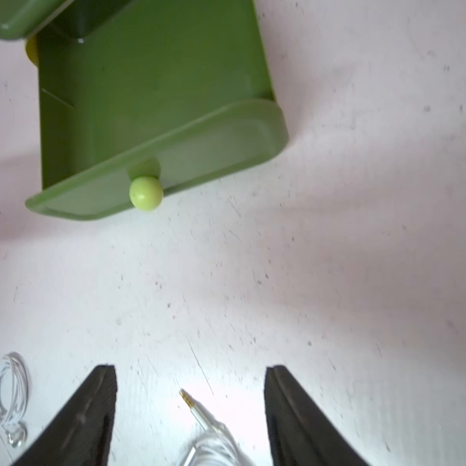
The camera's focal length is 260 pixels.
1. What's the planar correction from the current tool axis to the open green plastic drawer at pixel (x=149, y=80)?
Move the gripper 0.043 m to the left and 0.097 m up.
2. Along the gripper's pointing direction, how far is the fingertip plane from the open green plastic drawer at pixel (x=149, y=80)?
About 0.206 m, forward only.
